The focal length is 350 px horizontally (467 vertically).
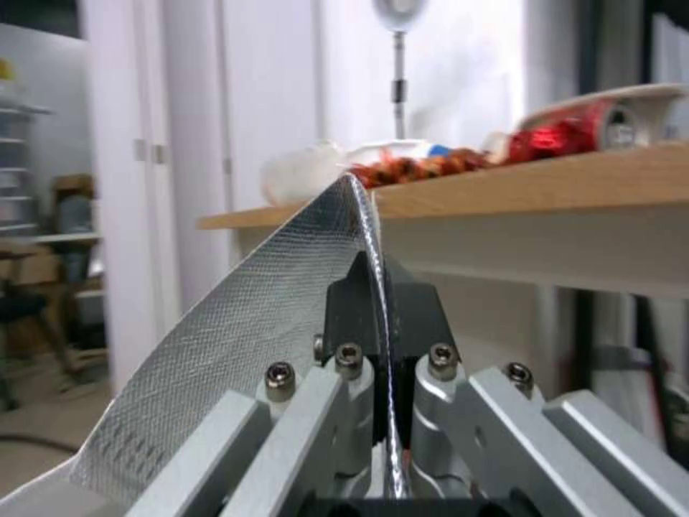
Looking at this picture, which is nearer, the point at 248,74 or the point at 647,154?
the point at 647,154

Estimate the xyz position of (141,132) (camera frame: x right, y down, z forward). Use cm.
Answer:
(-59.4, -27.9, 101.5)

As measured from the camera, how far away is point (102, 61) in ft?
3.660

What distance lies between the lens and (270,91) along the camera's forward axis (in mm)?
1300

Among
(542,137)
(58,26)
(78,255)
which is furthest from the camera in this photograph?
(58,26)

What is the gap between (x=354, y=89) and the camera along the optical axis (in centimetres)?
133.4

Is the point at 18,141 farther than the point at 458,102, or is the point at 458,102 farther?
the point at 18,141

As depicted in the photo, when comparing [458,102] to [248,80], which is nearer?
[458,102]

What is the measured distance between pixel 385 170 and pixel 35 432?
2.309 m

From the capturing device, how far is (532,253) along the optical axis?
0.215 meters

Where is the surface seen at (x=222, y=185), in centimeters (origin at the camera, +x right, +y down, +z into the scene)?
(-42.5, -19.4, 122.0)

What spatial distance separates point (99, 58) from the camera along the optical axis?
1.125m

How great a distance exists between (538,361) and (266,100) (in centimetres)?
109.9

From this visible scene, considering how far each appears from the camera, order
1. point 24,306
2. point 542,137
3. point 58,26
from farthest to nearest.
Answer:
point 58,26 → point 24,306 → point 542,137

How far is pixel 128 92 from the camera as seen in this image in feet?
3.348

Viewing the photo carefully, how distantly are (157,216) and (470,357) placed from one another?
0.993 metres

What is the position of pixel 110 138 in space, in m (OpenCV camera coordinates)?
(-0.756, -0.293, 1.120)

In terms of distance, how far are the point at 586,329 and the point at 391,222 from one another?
845mm

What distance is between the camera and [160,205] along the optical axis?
104.8cm

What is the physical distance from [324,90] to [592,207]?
138.4 centimetres

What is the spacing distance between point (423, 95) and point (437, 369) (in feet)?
3.670

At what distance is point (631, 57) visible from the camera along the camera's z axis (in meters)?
0.984

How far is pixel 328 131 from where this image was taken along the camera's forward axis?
56.98 inches
